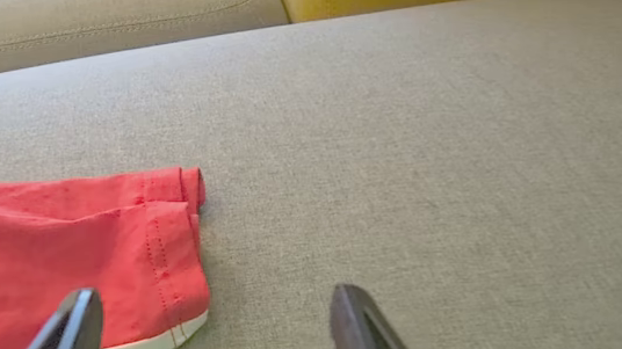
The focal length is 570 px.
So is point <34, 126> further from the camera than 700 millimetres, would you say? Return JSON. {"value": false}
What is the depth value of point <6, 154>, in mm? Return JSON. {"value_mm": 312}
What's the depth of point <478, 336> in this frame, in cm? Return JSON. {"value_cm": 22.1}
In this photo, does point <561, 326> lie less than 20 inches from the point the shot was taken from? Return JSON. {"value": true}
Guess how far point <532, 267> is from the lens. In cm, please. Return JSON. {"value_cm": 24.9}
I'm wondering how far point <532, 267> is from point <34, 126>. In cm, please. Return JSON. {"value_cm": 28.5}
